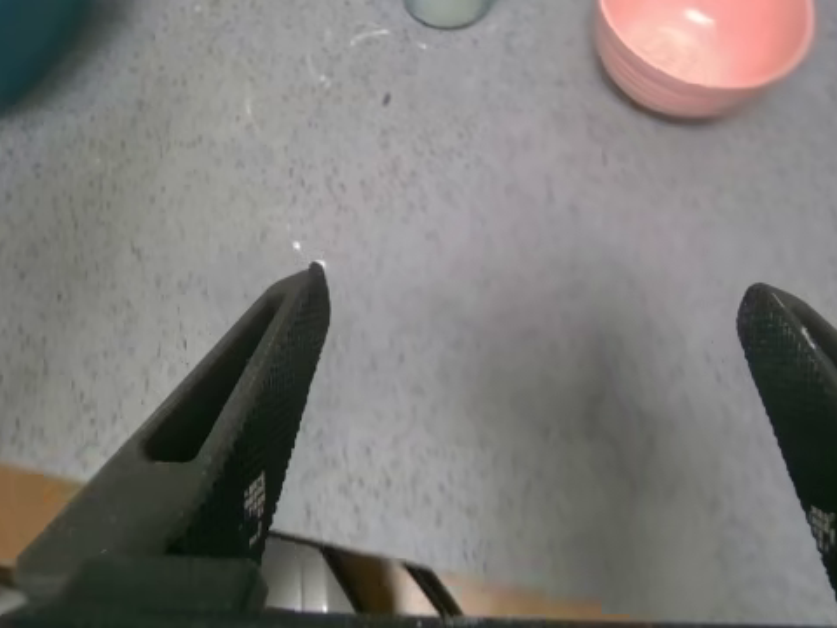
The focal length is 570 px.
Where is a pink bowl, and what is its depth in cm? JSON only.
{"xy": [693, 53], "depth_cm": 43.5}
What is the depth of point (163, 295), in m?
0.356
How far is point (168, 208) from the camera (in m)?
0.375
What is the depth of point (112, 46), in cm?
41.1
